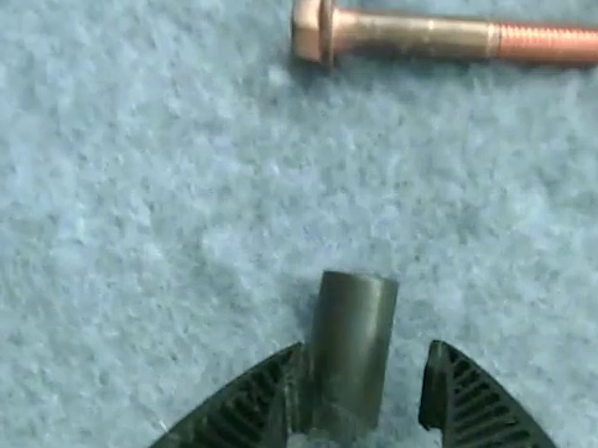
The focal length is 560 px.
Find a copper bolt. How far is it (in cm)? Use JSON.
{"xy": [326, 29], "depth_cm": 12.6}
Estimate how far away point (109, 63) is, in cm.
14.5
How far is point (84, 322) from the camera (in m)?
0.141
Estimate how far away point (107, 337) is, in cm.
14.0
